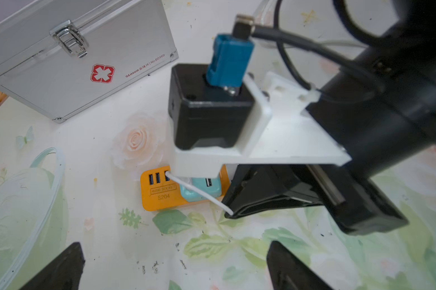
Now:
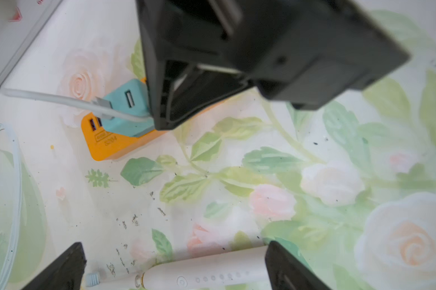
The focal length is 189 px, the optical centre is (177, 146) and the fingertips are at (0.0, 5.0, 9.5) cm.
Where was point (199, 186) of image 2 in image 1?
[222, 248]
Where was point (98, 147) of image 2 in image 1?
[151, 199]
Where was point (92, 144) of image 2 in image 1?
[146, 195]
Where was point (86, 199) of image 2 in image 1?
[113, 235]
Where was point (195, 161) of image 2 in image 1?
[221, 225]
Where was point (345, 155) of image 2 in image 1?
[345, 251]
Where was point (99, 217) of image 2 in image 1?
[120, 256]
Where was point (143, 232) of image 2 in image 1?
[160, 281]
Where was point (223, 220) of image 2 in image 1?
[239, 286]
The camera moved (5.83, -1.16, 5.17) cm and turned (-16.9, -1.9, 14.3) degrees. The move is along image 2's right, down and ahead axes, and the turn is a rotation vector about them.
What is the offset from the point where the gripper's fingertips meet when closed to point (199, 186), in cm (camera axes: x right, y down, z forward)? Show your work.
Same point in image 1: (222, 248)
Lens distortion: small
Without the rotation = (222, 248) rotated by (16.9, 1.9, -14.3) degrees = (239, 172)
Parallax in x = 239 - 199 = 40 px
Pixels from centre = 239 - 177 = 62 px
Depth = (focal length · move right - pixels from centre · move ahead) / parallax = (189 · 5.83 - 62 · 5.17) / 40 = (1101.87 - 320.54) / 40 = 781.33 / 40 = 19.5 cm
Right of the camera ≈ 2.2 cm
Down from the camera ≈ 3.8 cm
From the fingertips = (right, down, depth) - fingertips = (2.2, 3.8, 19.5) - (0.0, 5.0, 9.5) = (2.2, -1.2, 10.0) cm
Between the fingers? no
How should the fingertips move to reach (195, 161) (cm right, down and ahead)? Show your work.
Same point in image 1: (221, 225)
Lens distortion: small
Without the rotation = (221, 225) rotated by (16.9, 1.9, -14.3) degrees = (235, 153)
Parallax in x = 235 - 195 = 40 px
Pixels from centre = 235 - 177 = 58 px
Depth = (focal length · move right - pixels from centre · move ahead) / parallax = (189 · 5.83 - 58 · 5.17) / 40 = (1101.87 - 299.86) / 40 = 802.01 / 40 = 20.1 cm
Right of the camera = (x - centre x) · depth / focal length = (195 - 177) · 20.1 / 189 = 1.9 cm
Down from the camera = (y - centre y) · depth / focal length = (161 - 146) · 20.1 / 189 = 1.6 cm
From the fingertips = (right, down, depth) - fingertips = (1.9, 1.6, 20.1) - (0.0, 5.0, 9.5) = (1.9, -3.4, 10.6) cm
Between the fingers? no
